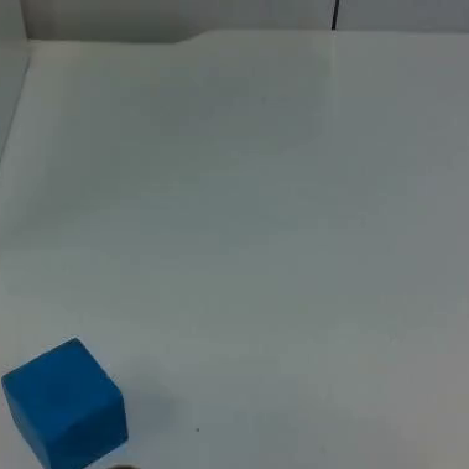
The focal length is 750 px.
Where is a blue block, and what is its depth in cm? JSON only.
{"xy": [64, 402], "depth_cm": 39.8}
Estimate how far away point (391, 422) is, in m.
0.446
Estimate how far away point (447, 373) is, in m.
0.468
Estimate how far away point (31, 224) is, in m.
0.555
